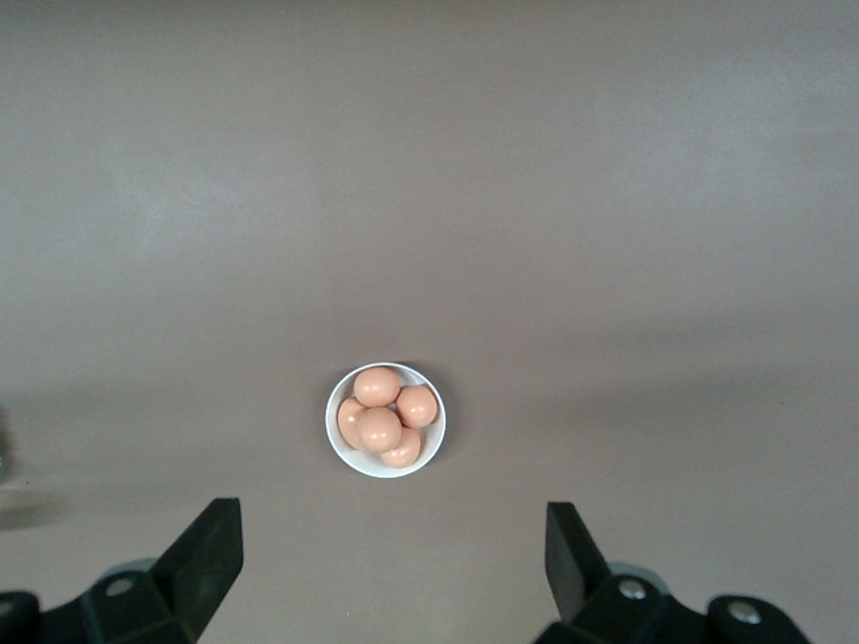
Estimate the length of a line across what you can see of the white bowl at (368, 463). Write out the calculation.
Actual size ≈ 11.9 cm
Opposite edges: (326, 419), (444, 419)
Size in pixels = 444 − 326 = 118 px
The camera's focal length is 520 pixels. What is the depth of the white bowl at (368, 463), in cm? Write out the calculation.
Distance = focal length × actual size ÷ size in pixels = 520 × 11.9 ÷ 118 = 52.4 cm
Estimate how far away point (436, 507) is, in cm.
57.7
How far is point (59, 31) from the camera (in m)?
0.501
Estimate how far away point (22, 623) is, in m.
0.096
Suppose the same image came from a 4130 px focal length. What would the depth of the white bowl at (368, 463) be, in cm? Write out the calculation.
Distance = focal length × actual size ÷ size in pixels = 4130 × 11.9 ÷ 118 = 416.5 cm
